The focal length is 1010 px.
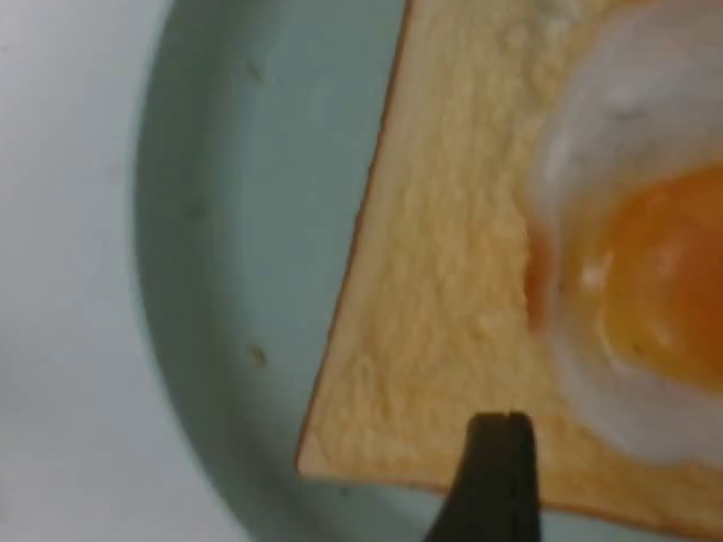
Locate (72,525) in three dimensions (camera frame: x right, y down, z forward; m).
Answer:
(-0.054, 0.048, 0.196)

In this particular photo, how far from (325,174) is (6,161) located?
5.6cm

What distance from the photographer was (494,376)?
172mm

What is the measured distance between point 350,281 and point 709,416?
0.216 ft

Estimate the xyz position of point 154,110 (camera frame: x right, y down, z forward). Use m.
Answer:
(-0.033, -0.026, 0.164)

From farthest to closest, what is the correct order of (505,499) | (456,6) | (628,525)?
(628,525) → (456,6) → (505,499)

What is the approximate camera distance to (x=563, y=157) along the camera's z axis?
163 millimetres

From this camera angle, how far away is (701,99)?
0.521 ft

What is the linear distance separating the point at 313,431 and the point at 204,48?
67 millimetres

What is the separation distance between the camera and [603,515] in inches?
7.03

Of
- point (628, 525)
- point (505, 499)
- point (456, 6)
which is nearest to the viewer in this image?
point (505, 499)

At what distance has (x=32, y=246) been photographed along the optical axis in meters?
0.185

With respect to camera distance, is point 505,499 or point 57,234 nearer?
point 505,499

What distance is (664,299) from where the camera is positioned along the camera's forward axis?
0.535 ft

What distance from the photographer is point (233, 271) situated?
0.597 feet

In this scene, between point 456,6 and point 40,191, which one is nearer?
point 456,6

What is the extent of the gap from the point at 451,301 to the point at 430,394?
17 millimetres

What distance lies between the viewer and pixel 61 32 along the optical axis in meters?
0.178

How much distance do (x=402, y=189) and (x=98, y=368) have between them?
0.068 metres

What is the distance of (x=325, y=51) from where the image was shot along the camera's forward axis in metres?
0.177

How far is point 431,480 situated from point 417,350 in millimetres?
24

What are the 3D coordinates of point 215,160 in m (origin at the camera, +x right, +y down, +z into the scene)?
(-0.025, -0.019, 0.177)
